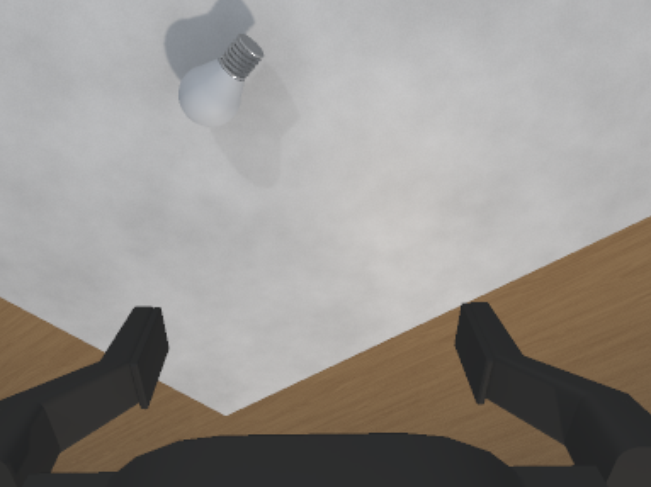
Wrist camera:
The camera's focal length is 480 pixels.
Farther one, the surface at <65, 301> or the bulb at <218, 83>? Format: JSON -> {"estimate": "surface at <65, 301>"}
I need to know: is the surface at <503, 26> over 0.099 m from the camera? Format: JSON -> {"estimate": true}
